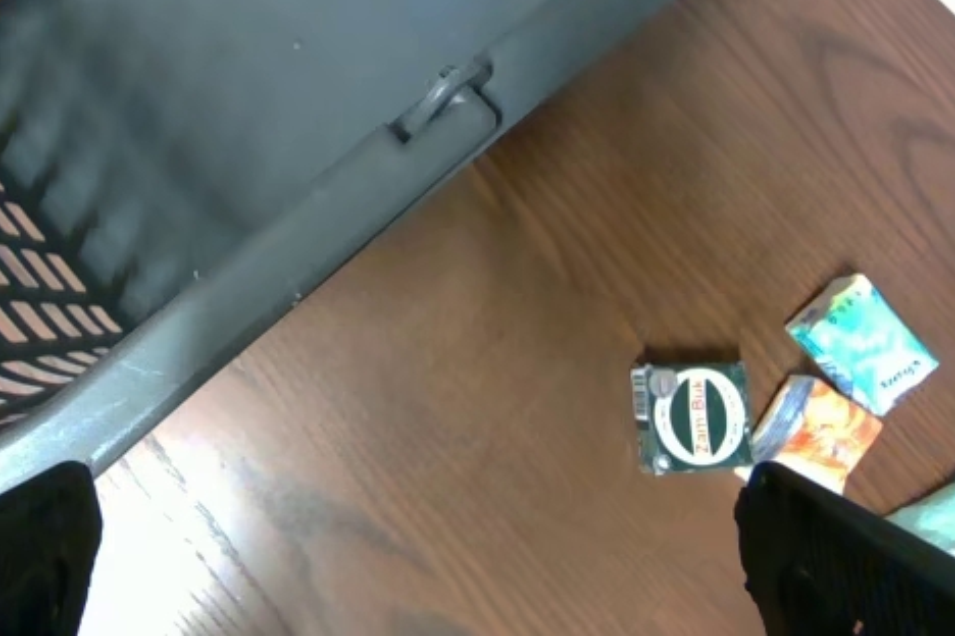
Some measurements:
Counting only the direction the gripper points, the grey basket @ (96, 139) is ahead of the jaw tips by 29cm.
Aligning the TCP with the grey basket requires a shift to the left.
